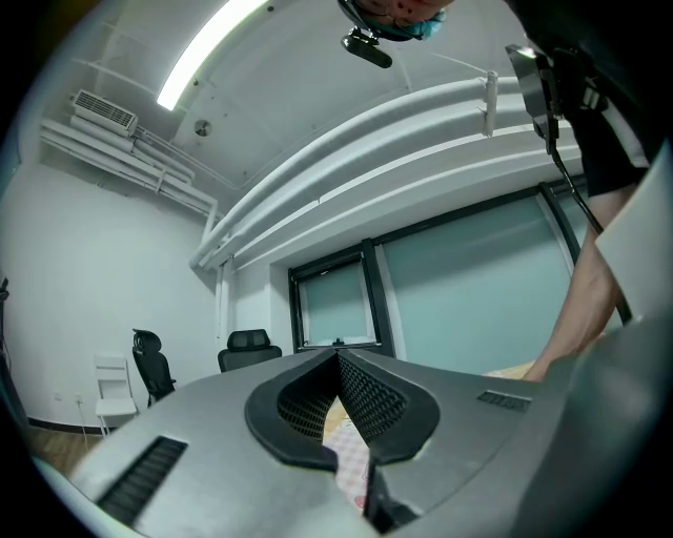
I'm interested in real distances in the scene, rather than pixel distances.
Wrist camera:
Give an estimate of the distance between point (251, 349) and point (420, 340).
About 139.4 cm
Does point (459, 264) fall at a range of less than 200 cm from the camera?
Yes
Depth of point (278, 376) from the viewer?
About 6.7 cm
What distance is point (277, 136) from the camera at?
About 153.8 cm
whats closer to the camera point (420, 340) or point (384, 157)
Point (384, 157)
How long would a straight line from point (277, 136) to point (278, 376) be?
About 234.1 cm
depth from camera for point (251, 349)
About 119.9 cm
